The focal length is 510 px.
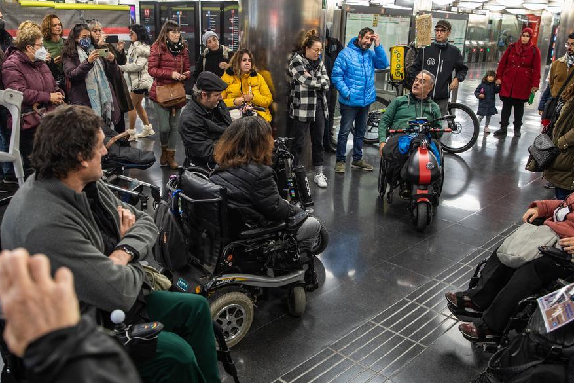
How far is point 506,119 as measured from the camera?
9.05 metres

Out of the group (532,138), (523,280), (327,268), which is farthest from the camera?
(532,138)

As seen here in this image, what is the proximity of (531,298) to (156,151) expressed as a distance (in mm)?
5915

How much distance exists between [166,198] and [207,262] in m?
1.02

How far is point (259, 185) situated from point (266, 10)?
3.76 metres

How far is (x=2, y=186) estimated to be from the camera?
18.1 ft

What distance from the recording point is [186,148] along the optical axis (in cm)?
475

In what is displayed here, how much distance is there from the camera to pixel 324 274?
398cm

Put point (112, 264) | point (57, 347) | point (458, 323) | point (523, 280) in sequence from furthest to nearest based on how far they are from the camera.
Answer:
1. point (458, 323)
2. point (523, 280)
3. point (112, 264)
4. point (57, 347)

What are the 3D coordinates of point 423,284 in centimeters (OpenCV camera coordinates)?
(103, 71, 391)

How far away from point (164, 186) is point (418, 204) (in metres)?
2.83

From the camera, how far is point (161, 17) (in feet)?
42.4

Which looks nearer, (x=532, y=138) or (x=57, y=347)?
(x=57, y=347)

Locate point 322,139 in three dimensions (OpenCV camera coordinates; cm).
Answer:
(47, -67, 672)

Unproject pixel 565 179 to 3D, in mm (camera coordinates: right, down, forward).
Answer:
(2497, -104, 4653)

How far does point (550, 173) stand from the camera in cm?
474

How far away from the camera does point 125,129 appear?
278 inches

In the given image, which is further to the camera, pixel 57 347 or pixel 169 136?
pixel 169 136

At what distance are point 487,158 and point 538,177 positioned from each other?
981mm

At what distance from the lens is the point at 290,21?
6172mm

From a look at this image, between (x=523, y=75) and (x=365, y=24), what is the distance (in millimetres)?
2661

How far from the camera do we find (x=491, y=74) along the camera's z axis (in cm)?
891

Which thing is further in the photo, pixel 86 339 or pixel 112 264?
pixel 112 264
